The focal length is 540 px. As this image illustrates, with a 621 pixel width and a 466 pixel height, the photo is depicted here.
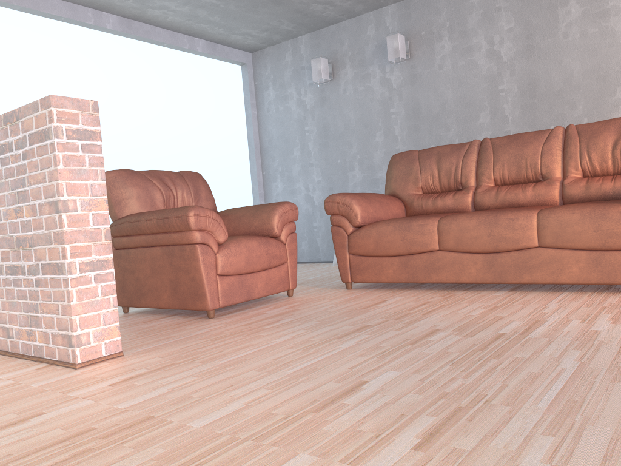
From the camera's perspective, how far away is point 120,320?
3.14 meters

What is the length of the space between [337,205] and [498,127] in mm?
1923

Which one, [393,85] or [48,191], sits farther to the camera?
[393,85]

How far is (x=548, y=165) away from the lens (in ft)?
11.3

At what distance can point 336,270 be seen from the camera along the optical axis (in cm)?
497

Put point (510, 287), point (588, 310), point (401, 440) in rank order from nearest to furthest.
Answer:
point (401, 440) → point (588, 310) → point (510, 287)

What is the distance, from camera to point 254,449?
1204 mm

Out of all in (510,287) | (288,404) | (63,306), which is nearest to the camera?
(288,404)

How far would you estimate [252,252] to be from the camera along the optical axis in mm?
3169

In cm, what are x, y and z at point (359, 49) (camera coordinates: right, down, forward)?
(50, -184, 539)

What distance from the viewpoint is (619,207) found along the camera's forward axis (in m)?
2.62

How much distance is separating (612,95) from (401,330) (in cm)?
304

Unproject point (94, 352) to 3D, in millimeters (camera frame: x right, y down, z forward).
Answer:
(-859, 476, 2137)

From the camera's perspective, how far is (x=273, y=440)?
4.07ft

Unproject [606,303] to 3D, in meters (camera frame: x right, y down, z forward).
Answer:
(1.35, 0.32, 2.45)

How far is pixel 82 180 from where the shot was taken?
214 cm

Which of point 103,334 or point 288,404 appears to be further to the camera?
point 103,334

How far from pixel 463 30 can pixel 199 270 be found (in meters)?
3.35

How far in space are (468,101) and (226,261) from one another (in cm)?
290

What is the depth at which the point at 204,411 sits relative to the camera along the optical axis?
1.48m

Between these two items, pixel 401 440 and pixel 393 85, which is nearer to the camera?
pixel 401 440

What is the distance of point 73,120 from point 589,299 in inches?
96.1

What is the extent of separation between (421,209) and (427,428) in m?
2.75
